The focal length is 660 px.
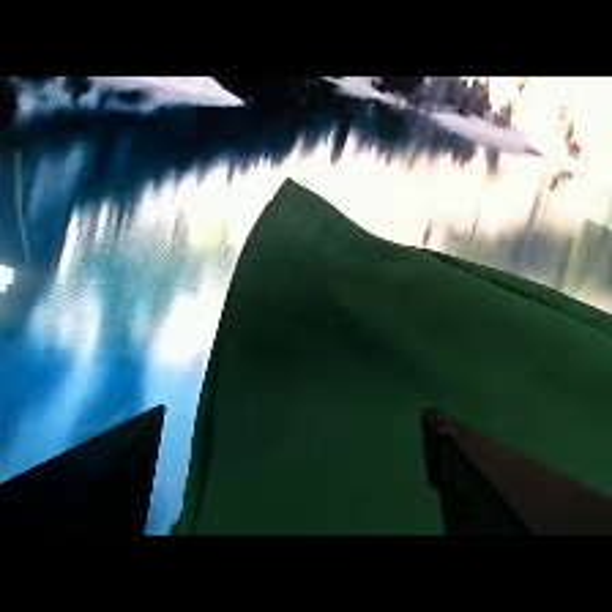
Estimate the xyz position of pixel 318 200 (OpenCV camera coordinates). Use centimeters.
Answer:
(1.3, -4.8, 27.1)

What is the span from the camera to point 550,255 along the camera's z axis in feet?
1.003

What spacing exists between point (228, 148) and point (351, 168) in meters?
0.052

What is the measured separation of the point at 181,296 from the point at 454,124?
13.8 centimetres

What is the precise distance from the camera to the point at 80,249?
0.811ft

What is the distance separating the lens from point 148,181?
250 mm

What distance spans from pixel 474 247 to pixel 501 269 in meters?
0.018

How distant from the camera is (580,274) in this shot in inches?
12.32

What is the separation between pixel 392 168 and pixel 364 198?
1.8cm

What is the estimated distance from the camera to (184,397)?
0.270 metres

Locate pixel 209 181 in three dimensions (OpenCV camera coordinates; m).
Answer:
(-0.030, -0.053, 0.256)

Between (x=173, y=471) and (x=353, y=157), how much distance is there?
0.150 meters

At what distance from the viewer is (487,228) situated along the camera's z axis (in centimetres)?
29.2

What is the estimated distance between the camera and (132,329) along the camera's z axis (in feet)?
0.848

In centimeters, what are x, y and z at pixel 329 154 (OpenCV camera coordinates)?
(1.7, -6.6, 26.8)

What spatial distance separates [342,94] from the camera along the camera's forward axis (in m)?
0.265

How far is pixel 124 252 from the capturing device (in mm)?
252

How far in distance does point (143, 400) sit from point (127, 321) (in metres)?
0.033
